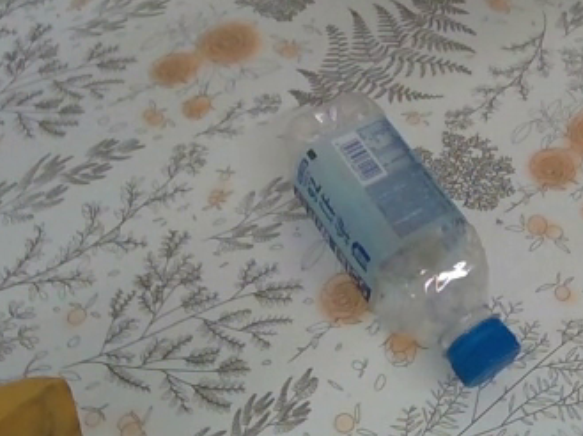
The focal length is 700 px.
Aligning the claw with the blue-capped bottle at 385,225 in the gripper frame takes 0.2 inches left and 4.1 inches down.
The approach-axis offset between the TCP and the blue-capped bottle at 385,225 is 8.5 inches.
